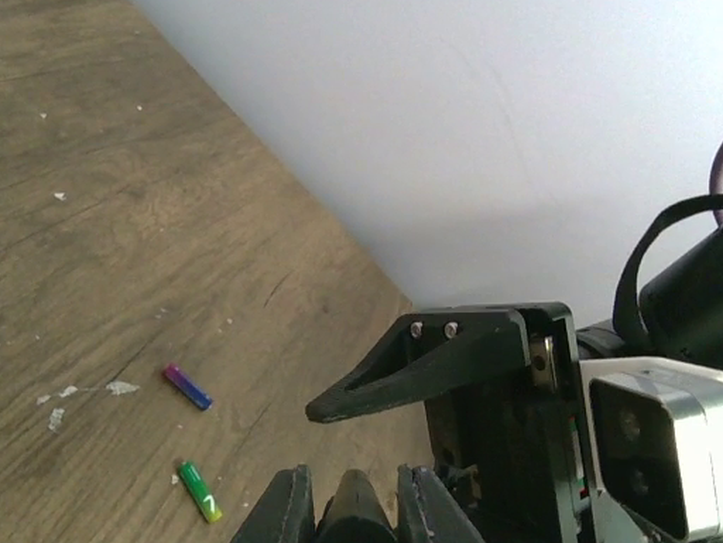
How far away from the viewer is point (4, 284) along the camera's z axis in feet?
1.16

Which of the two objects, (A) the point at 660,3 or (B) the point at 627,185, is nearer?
(A) the point at 660,3

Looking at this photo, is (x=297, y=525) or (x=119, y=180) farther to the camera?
(x=119, y=180)

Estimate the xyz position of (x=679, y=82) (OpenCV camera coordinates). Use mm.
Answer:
(352, -208, 626)

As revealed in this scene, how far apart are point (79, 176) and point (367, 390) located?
0.38m

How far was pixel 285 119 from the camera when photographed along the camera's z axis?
748mm

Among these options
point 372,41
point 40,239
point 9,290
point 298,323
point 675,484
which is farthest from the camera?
point 372,41

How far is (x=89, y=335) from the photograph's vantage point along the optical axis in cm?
37.6

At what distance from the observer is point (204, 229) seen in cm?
53.1

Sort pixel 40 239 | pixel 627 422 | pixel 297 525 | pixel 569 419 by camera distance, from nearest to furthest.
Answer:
pixel 297 525 → pixel 627 422 → pixel 569 419 → pixel 40 239

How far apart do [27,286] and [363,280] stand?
40.5 centimetres

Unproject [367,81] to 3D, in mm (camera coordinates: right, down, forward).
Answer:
(8, -237, 706)

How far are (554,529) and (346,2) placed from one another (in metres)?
0.64

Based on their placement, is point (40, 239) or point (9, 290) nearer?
point (9, 290)

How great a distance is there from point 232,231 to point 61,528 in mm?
325

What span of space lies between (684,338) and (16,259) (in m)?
0.40

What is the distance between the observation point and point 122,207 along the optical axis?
470 mm

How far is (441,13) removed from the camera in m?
0.66

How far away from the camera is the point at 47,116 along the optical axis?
1.531ft

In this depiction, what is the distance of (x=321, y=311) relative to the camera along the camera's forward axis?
0.59 m

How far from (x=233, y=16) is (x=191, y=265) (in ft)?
1.27

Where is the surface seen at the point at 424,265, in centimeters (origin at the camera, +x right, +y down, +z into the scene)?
(8.9, -0.8, 79.2)

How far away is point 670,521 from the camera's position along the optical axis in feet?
0.51
